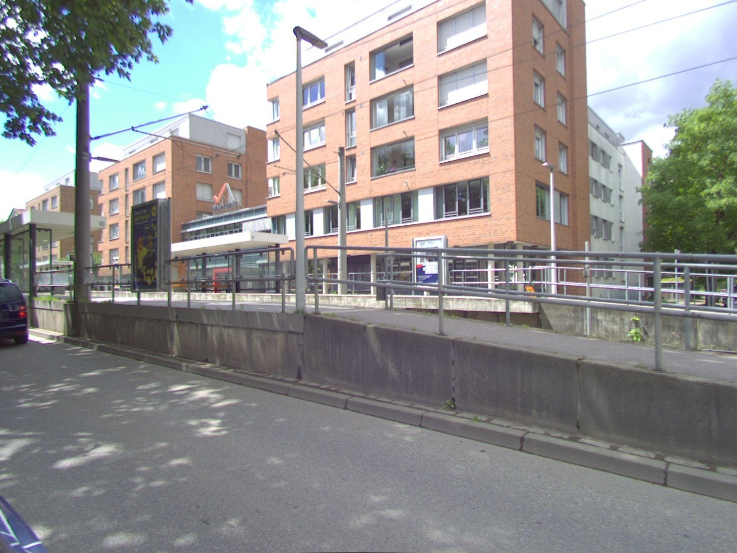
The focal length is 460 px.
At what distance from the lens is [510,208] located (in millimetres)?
21218

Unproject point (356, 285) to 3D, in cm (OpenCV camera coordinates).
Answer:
(-15, 11, 568)

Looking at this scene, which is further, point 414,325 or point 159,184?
point 159,184

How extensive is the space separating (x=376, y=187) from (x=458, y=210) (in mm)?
5333

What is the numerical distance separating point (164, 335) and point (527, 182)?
18.7 meters

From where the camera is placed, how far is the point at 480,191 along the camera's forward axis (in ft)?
73.6

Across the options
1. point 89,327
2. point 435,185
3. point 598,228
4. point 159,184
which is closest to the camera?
point 89,327

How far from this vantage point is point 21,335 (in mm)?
10039

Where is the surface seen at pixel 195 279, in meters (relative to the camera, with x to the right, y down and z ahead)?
(-3.09, 0.05, 8.18)

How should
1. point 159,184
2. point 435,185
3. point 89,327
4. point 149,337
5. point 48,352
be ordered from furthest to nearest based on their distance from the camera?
1. point 159,184
2. point 435,185
3. point 89,327
4. point 48,352
5. point 149,337

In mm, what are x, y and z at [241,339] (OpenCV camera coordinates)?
(-1965, 944, 7045)

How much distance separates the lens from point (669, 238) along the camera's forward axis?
30017mm

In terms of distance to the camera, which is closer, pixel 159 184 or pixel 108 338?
pixel 108 338

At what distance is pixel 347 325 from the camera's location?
18.4ft

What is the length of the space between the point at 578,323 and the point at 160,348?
10050 millimetres

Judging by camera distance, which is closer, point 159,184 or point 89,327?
point 89,327

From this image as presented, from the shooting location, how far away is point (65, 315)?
1210cm

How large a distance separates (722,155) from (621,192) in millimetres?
16408

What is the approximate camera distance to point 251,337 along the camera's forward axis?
688cm

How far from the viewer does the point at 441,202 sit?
79.2 feet

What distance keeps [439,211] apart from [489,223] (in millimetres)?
3296

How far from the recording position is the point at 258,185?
49996 mm

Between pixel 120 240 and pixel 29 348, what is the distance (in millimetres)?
44350
